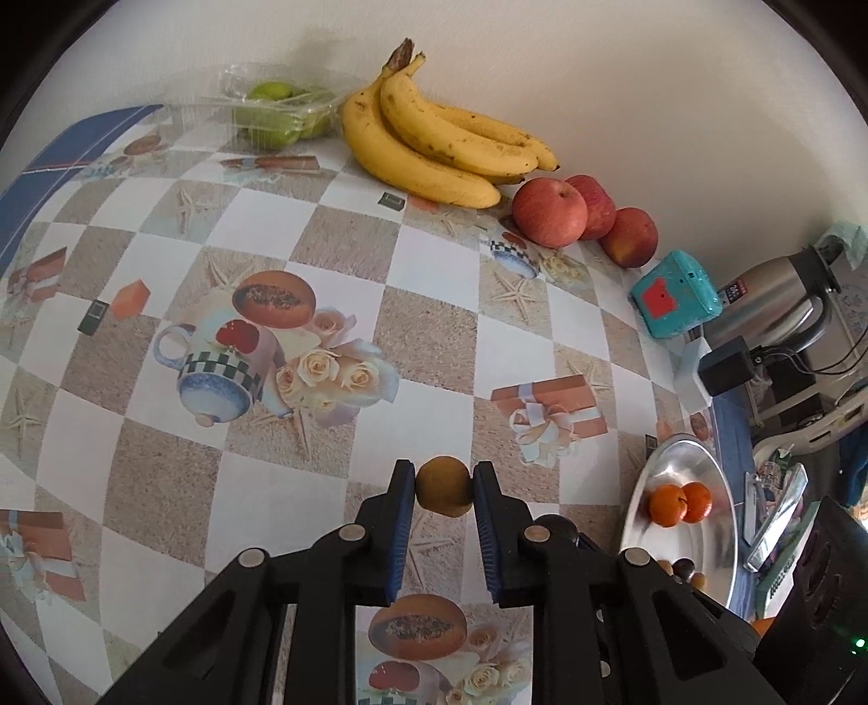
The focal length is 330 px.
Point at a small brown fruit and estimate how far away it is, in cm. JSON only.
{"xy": [444, 487], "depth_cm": 12.1}
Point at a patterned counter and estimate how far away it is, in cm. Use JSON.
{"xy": [348, 228], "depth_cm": 21.9}
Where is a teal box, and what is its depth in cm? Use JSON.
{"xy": [676, 296], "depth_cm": 28.8}
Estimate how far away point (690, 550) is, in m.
0.24
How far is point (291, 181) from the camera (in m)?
0.22
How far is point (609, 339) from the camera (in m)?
0.29
